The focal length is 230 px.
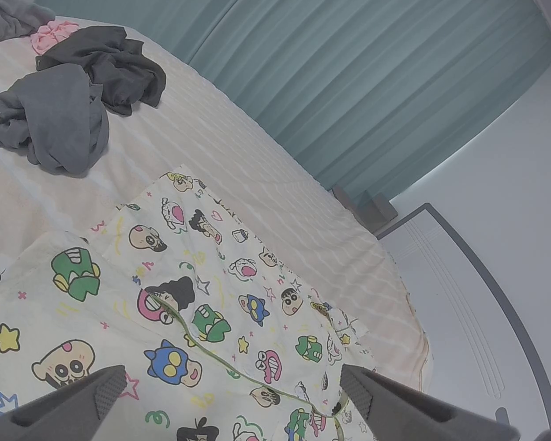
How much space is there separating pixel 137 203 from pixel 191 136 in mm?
313

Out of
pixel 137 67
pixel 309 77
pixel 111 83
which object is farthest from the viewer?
pixel 309 77

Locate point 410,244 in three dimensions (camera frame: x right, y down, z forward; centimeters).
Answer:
(77.8, 11.7, 123.8)

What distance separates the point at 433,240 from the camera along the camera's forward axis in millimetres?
1135

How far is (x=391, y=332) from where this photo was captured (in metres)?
0.55

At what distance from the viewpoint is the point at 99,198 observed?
21.8 centimetres

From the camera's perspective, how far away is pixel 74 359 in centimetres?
10.8

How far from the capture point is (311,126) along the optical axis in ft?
4.95

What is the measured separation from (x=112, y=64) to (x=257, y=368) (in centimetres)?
54.8

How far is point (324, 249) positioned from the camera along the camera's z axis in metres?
0.67

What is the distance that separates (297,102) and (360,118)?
426 millimetres

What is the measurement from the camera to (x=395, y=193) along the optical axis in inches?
67.14

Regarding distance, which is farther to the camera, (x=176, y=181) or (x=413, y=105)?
(x=413, y=105)

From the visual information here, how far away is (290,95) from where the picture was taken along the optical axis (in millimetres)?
1413

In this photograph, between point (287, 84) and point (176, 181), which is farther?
point (287, 84)

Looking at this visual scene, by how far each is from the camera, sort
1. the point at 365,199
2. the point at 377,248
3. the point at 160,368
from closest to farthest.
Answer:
the point at 160,368, the point at 377,248, the point at 365,199

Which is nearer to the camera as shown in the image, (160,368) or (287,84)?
(160,368)

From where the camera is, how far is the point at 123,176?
26.9cm

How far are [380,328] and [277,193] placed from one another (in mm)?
467

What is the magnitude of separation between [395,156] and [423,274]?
2.979 ft

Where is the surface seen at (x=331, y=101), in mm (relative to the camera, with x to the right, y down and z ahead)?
(376, -761, 1417)

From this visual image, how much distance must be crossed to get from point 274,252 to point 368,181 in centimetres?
149.0

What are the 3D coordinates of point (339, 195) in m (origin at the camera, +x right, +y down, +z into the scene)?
(0.459, -0.187, 1.670)
